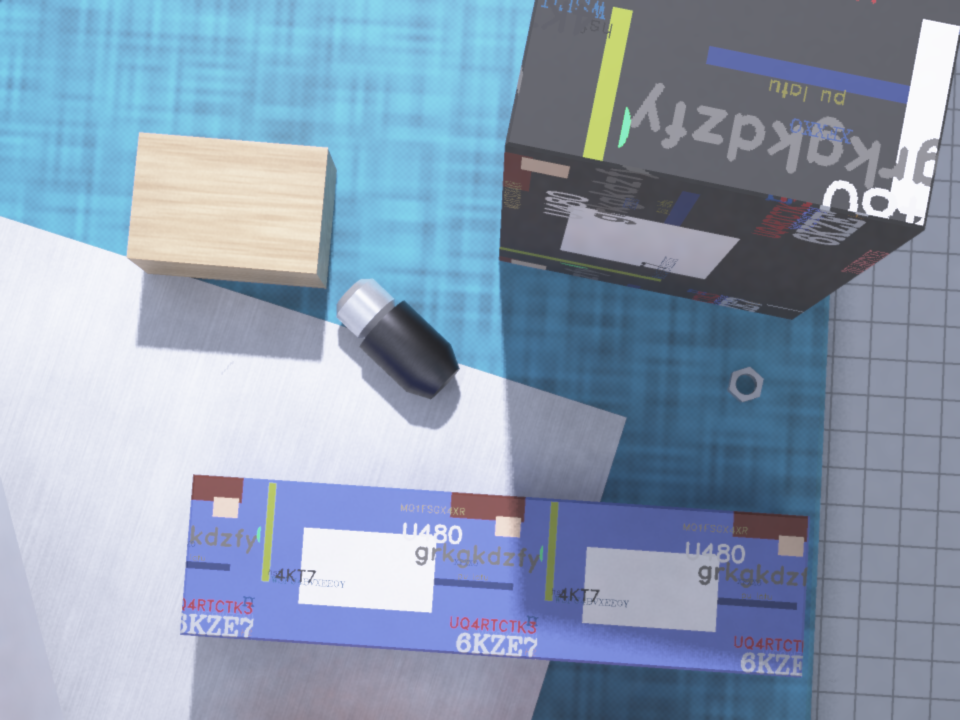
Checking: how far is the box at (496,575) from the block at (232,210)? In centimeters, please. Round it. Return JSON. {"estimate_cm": 13}
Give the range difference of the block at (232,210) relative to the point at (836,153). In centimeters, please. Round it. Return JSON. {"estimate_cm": 14}
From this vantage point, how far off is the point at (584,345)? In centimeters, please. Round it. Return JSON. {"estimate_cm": 58}
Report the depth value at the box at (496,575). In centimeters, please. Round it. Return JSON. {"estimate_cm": 54}
